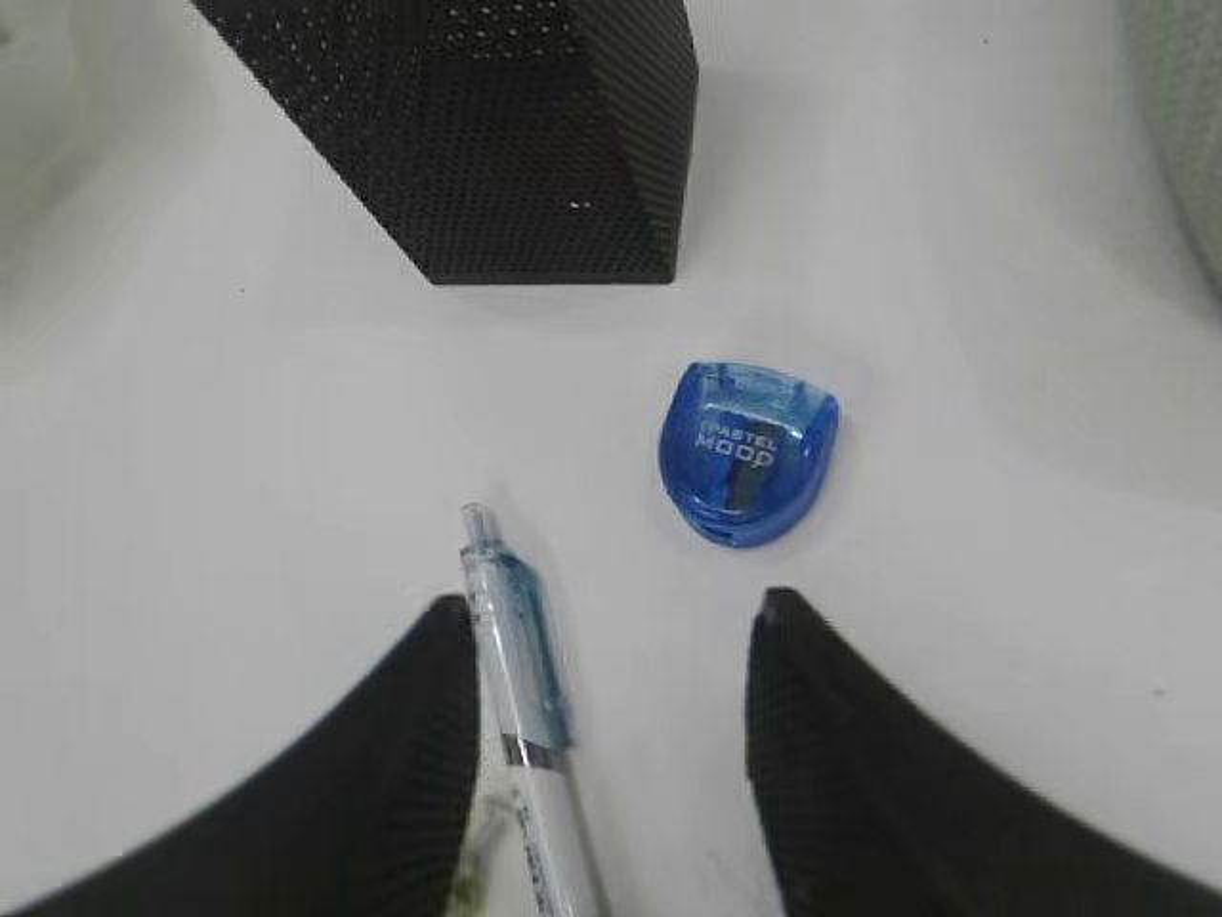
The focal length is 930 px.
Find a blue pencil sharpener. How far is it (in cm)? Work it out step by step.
Location: (749, 453)
Edge pixels: (713, 542), (771, 370)
Apparent size = √((771 − 713)² + (542 − 370)²) = 182 px
True size ≈ 4.2 cm
Distance = focal length × true size ÷ apparent size = 930 × 4.2 ÷ 182 = 21.5 cm
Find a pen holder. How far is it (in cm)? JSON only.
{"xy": [499, 115], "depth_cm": 19.3}
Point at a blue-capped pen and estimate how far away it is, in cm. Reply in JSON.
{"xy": [520, 652], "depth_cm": 21.3}
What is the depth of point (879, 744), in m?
0.082
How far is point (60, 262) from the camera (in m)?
0.310
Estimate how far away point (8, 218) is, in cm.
32.2
